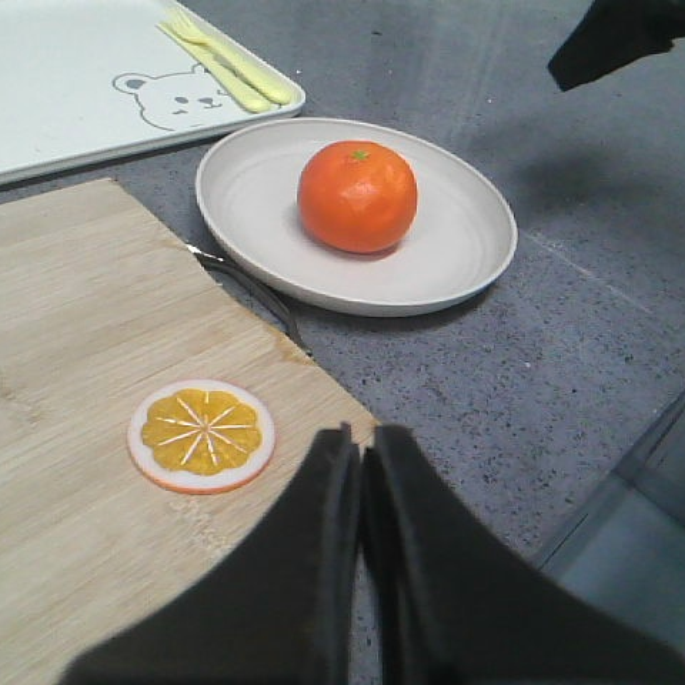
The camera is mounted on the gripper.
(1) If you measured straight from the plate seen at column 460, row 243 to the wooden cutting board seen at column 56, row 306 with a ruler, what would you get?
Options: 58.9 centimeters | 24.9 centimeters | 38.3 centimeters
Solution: 24.9 centimeters
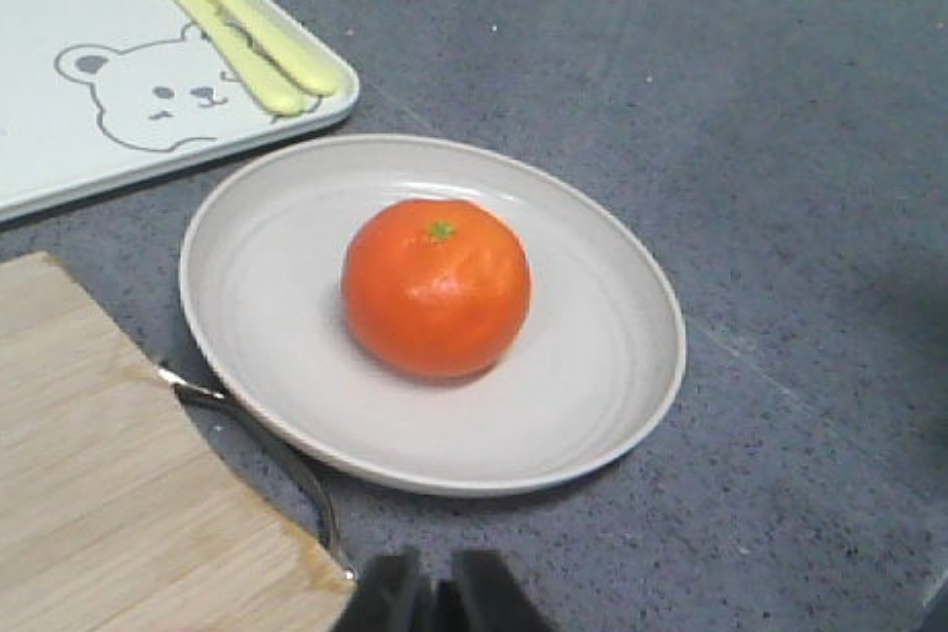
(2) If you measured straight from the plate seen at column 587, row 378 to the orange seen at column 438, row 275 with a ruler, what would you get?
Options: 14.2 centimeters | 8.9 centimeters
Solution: 8.9 centimeters
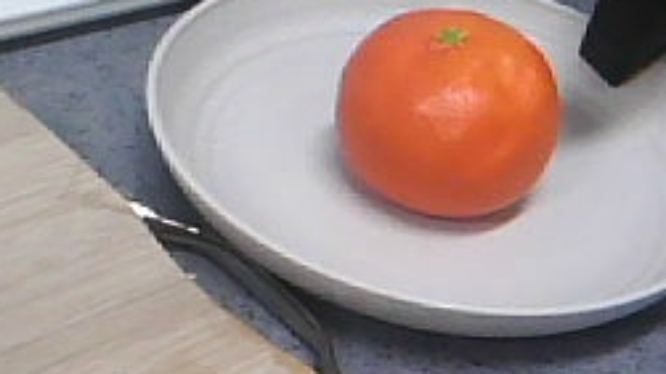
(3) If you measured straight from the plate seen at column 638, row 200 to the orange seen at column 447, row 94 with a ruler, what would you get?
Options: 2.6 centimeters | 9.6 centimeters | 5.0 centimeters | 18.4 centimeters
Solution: 9.6 centimeters
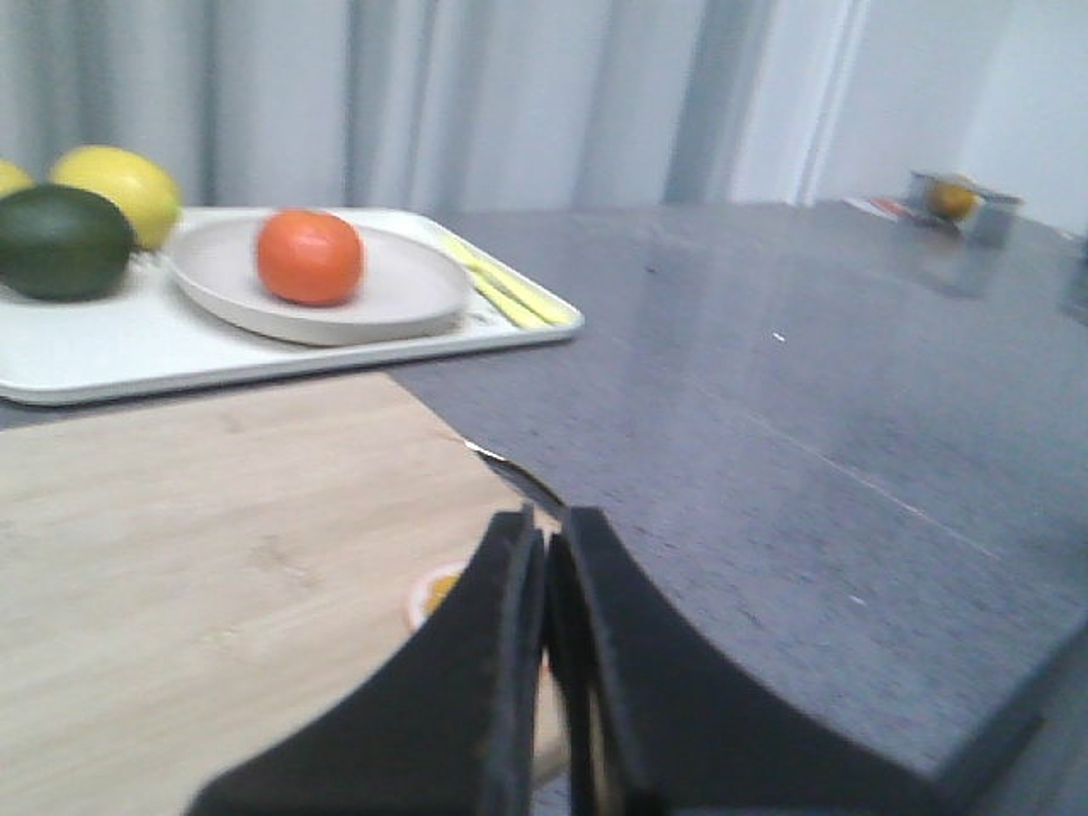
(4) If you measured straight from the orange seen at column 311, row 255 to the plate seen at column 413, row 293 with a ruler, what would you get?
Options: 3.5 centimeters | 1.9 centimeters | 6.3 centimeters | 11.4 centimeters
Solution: 11.4 centimeters
